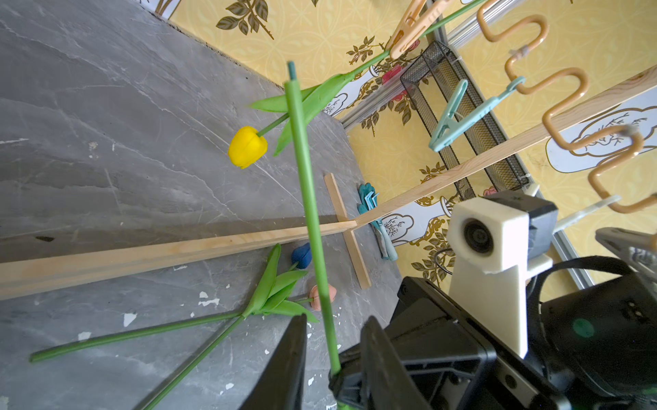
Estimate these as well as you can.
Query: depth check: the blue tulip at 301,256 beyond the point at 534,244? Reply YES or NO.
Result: YES
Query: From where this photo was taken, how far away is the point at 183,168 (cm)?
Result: ~31cm
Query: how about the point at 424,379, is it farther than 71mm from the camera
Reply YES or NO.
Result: YES
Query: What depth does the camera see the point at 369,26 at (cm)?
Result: ~58cm
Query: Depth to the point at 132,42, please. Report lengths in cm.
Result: ~32cm
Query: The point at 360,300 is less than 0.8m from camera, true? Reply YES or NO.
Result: YES
